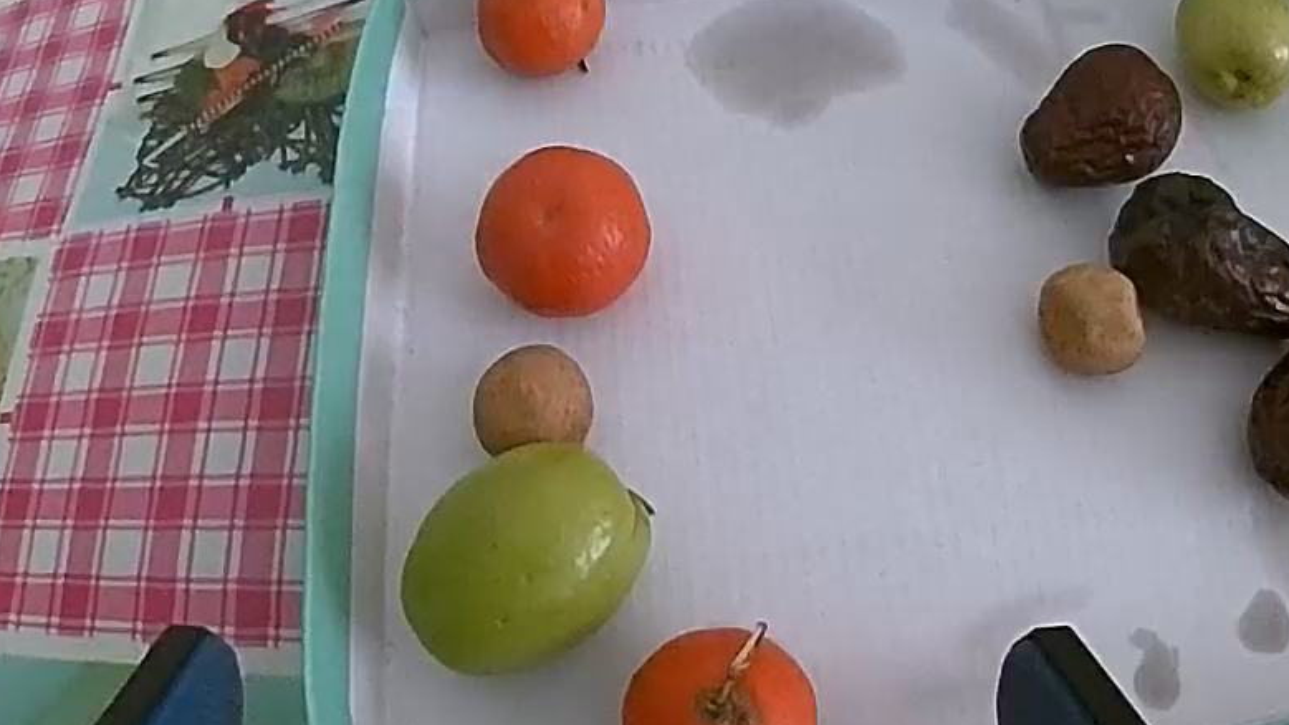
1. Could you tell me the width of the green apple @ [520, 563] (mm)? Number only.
49
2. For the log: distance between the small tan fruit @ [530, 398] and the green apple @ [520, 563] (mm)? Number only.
43
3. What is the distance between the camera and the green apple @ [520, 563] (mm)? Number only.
183
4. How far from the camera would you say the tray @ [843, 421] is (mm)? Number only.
224
